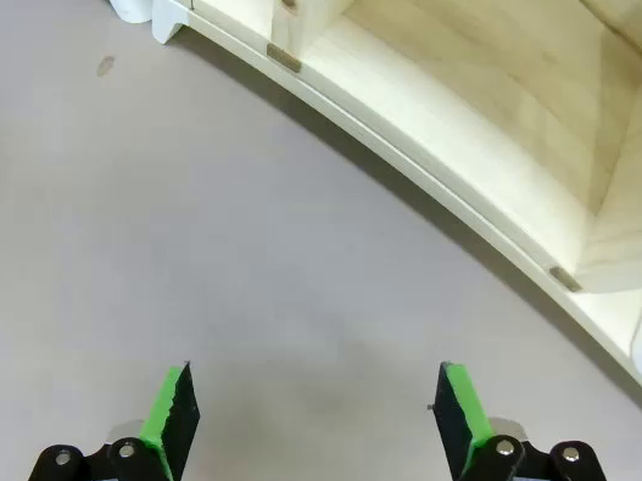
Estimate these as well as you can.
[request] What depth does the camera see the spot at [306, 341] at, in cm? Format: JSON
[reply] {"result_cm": 24.9}
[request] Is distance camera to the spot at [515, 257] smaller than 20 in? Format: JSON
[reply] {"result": true}
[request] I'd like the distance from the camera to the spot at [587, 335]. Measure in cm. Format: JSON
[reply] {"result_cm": 28.2}
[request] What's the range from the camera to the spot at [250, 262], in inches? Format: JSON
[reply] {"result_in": 10.0}
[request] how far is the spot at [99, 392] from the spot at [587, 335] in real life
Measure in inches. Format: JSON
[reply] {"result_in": 13.1}
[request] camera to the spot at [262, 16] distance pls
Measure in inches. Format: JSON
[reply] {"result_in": 8.2}
